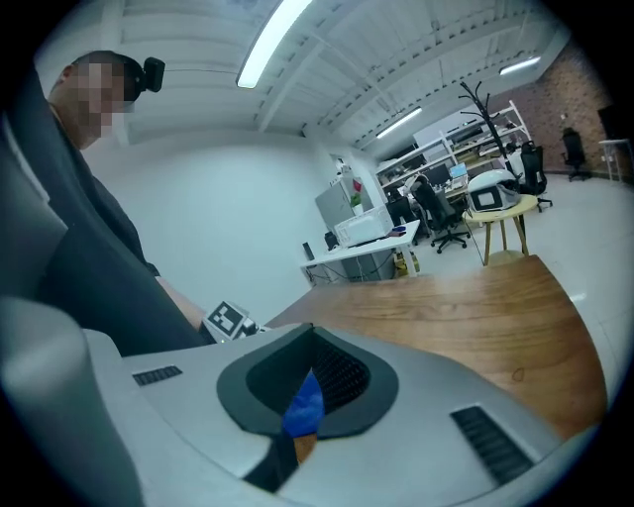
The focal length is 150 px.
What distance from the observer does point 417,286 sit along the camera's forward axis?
441mm

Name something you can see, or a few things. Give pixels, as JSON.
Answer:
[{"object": "cloth", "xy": [303, 406]}]

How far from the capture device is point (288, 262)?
1.701m

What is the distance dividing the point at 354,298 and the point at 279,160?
6.868ft

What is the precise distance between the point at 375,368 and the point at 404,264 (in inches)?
84.07

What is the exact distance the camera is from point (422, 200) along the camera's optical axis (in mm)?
1907

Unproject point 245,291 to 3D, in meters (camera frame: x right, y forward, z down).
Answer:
(-0.684, 1.353, 0.380)

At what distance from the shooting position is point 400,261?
1.873 m

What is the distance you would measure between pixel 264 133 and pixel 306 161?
0.788m

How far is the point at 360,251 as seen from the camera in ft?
3.906

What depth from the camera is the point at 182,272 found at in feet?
3.430

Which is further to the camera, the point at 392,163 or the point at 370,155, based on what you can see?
the point at 370,155

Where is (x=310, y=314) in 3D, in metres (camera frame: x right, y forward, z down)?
(-0.022, 0.617, 0.266)

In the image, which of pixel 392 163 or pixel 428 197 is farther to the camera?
pixel 392 163

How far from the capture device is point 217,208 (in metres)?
1.327

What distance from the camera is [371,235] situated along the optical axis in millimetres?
1217

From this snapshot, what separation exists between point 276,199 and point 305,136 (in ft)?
5.286

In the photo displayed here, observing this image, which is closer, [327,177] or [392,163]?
[327,177]
